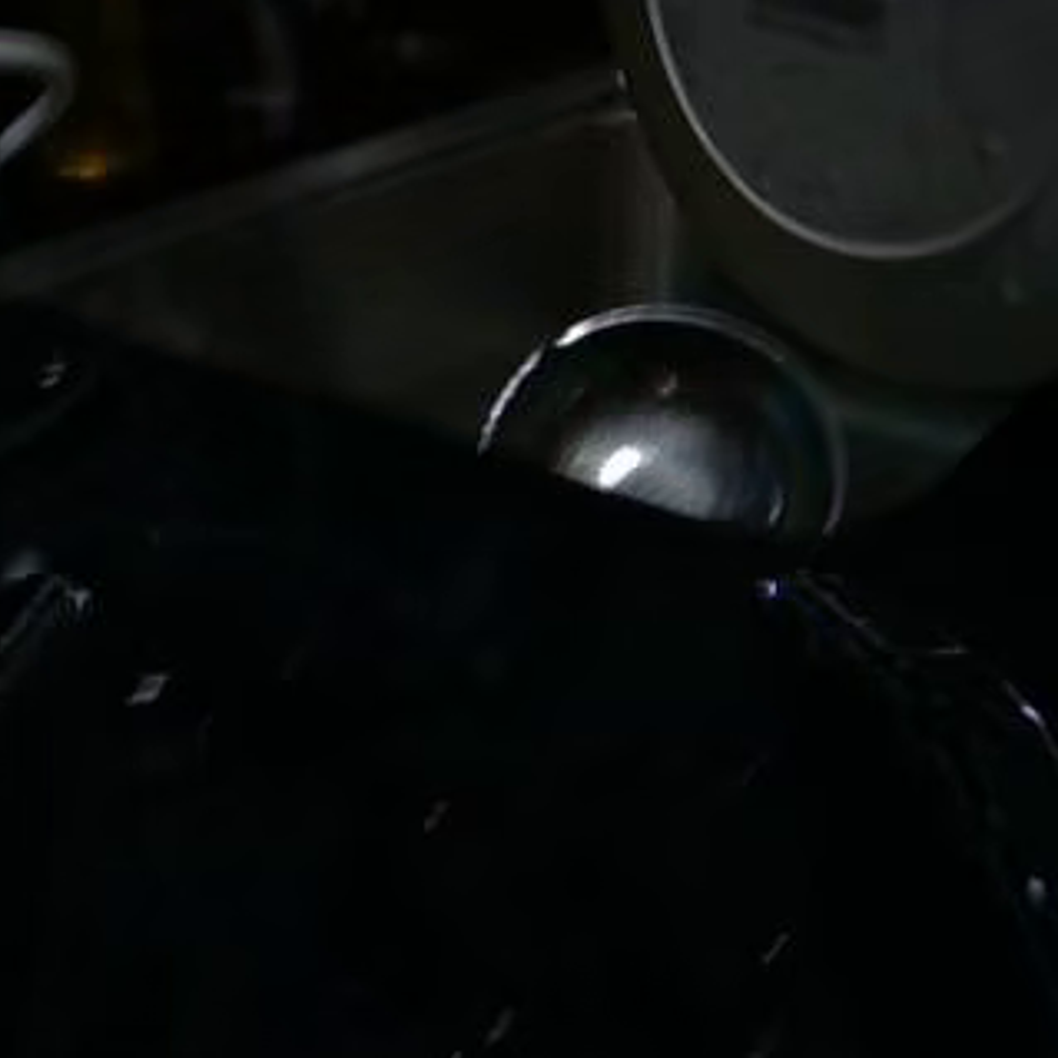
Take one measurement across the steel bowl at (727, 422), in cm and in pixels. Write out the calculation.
Actual size ≈ 15.9 cm
Endpoints: (528, 359), (844, 460)
Apparent size = √((844 - 528)² + (460 - 359)²) = 332 px
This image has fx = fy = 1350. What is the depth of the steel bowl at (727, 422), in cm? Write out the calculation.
Distance = focal length · actual size / apparent size = 1350 · 15.9 / 332 = 64.7 cm
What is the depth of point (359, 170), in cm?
68.4
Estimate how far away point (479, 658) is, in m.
0.254
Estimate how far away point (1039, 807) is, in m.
0.074
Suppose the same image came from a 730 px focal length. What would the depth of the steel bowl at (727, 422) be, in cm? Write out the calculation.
Distance = focal length · actual size / apparent size = 730 · 15.9 / 332 = 35.0 cm
